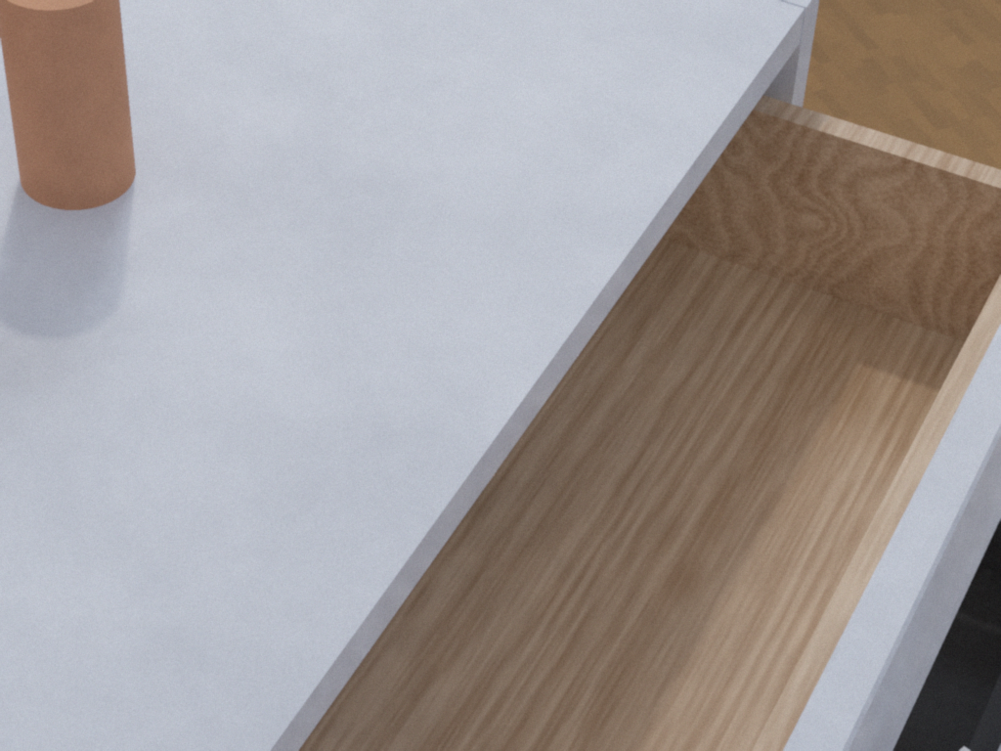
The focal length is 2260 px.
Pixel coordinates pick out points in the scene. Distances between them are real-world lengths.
Distance between the spot at pixel <409, 683> and the spot at pixel <97, 700> please
A rough figure will do. 5 inches
More than 7 inches between the camera and the spot at pixel <97, 700>? (yes/no) yes
Of the spot at pixel <922, 23> and the spot at pixel <409, 683>, which has the smaller depth? the spot at pixel <409, 683>
Let me check the distance from the spot at pixel <922, 23> to the spot at pixel <690, 516>. A rough figure will do. 94 inches
Tell me the distance from the camera to the spot at pixel <452, 9>. A rough figure will do. 25 inches
Camera-wise, the spot at pixel <690, 516> or the spot at pixel <257, 721>, which is closer? the spot at pixel <257, 721>
